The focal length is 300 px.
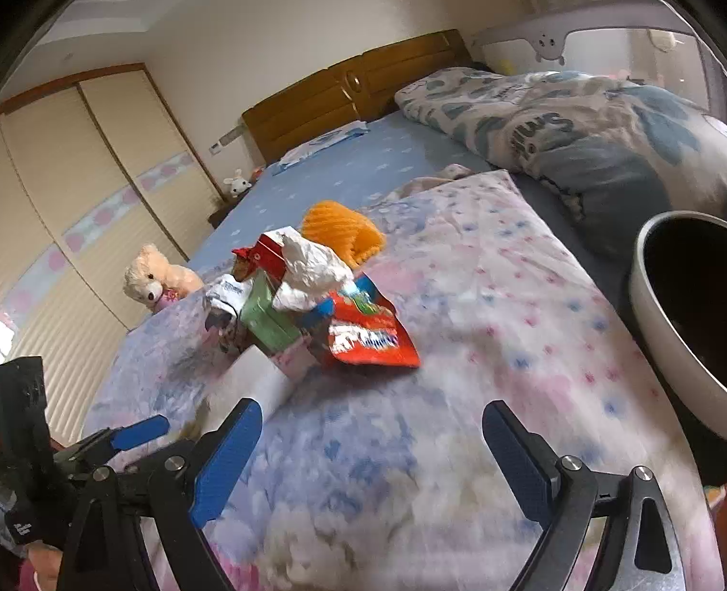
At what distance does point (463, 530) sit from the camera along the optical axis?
94mm

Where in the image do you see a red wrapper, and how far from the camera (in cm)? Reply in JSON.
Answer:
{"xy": [371, 337], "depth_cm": 18.3}

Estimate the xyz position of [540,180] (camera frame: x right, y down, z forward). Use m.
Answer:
(0.254, -0.174, 0.352)

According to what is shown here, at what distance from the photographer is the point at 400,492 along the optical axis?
0.397 feet

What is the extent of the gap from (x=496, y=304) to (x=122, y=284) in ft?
6.043

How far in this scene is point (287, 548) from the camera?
0.113m

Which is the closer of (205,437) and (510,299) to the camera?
(205,437)

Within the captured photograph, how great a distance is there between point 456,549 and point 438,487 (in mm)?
34

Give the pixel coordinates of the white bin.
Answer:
[674,321]

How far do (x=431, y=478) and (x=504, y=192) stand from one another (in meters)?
0.307

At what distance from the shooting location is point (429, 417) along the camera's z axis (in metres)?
0.148

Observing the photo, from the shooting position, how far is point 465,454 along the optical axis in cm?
12.3

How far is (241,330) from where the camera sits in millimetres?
263

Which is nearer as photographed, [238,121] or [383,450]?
[383,450]

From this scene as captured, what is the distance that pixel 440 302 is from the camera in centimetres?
21.1

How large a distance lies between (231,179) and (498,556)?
8.236 ft

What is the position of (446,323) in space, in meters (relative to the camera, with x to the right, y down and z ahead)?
(0.055, 0.018, 0.192)

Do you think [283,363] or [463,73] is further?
[463,73]

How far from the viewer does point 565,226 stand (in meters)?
0.327
